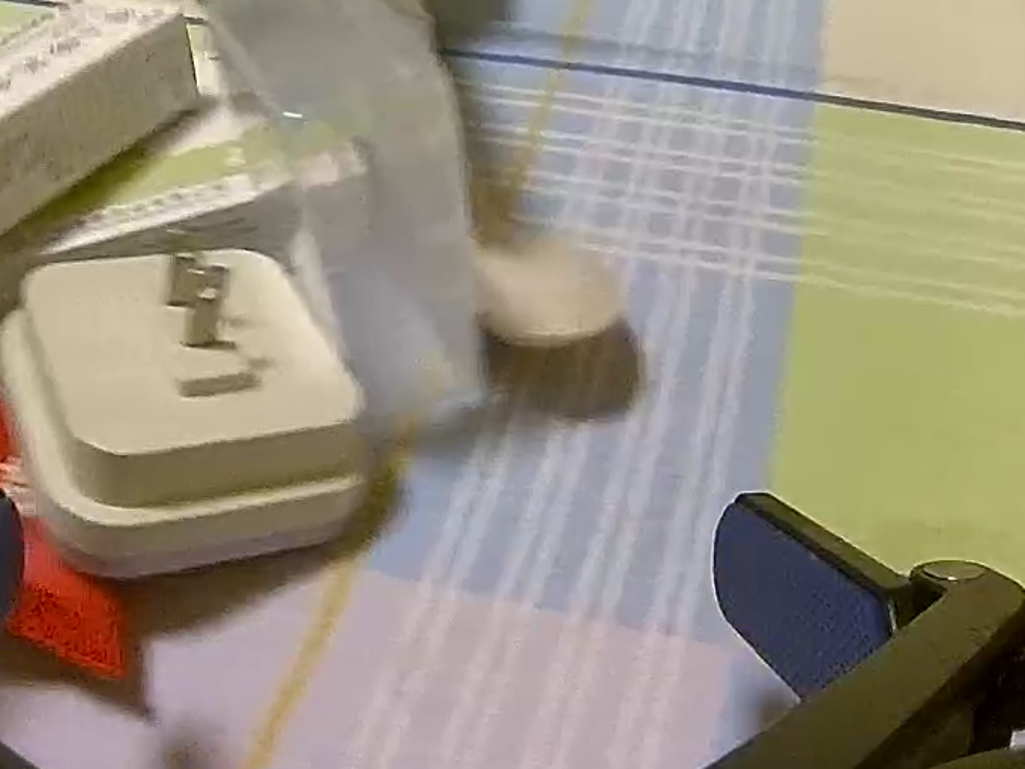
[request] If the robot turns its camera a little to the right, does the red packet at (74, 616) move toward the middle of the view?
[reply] No
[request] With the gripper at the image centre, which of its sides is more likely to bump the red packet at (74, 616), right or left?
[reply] Left
